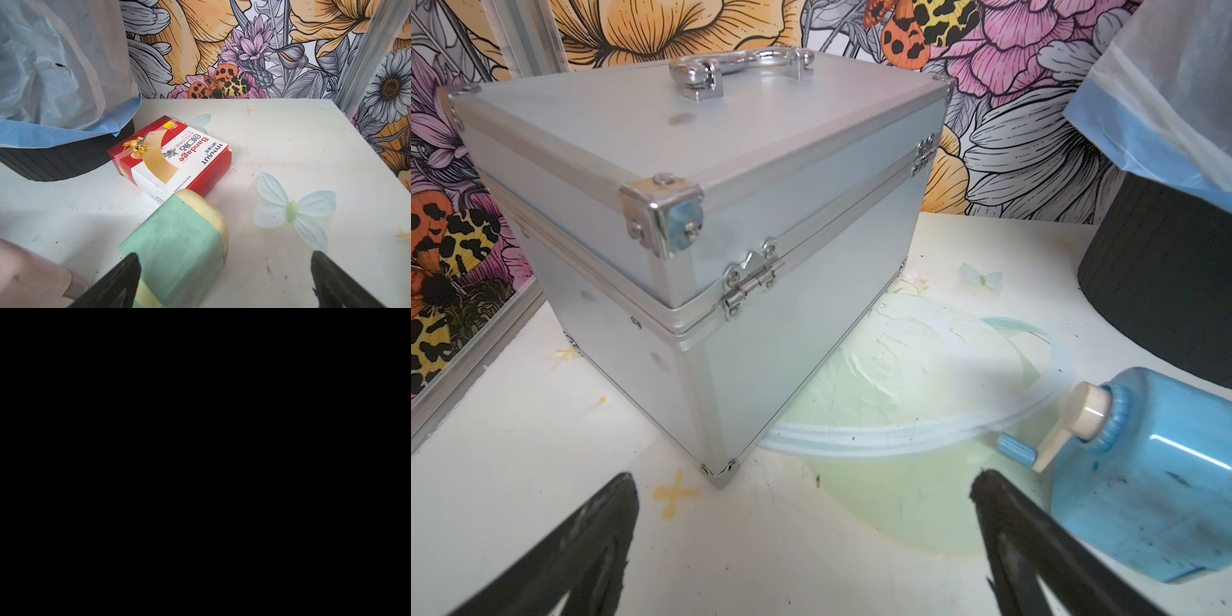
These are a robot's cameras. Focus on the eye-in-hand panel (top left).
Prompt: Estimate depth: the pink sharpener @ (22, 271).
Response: 10.8 cm

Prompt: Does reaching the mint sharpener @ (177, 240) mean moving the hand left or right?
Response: left

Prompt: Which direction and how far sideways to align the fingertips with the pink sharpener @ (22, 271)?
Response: left 12.8 cm

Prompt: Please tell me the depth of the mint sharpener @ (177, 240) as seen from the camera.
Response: 11.4 cm

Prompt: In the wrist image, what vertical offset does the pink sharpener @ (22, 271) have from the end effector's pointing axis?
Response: down 1.9 cm

